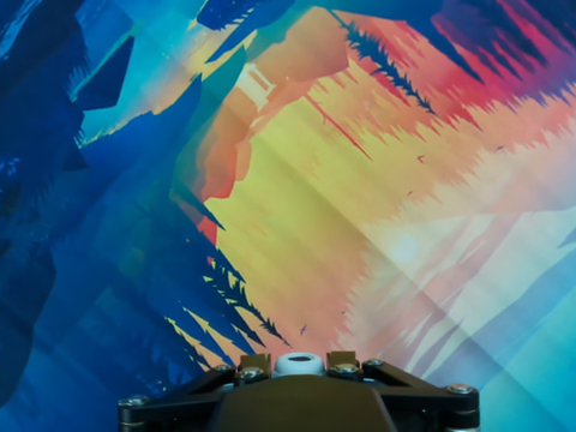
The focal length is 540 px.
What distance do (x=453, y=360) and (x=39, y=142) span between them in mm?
412

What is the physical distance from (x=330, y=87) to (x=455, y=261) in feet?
0.615

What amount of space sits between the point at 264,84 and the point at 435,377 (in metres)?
0.298

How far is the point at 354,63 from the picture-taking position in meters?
0.469

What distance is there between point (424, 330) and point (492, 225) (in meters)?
0.111

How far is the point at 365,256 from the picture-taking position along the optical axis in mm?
476

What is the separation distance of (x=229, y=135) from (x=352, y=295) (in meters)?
0.178

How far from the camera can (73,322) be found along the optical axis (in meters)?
0.486

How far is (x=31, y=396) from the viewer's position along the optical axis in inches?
19.22

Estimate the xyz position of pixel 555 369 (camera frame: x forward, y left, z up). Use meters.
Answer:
(0.474, -0.236, -0.135)

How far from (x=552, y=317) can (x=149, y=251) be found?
1.183ft

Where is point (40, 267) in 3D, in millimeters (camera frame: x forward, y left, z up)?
(486, 218, -45)

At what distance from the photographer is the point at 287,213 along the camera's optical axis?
0.478 m

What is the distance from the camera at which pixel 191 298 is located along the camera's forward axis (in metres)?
0.483

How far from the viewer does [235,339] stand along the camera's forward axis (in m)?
0.483

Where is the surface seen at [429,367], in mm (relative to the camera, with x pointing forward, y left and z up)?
(477, -125, -135)

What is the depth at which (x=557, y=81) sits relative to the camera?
1.525ft

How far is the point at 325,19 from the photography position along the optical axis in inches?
18.43
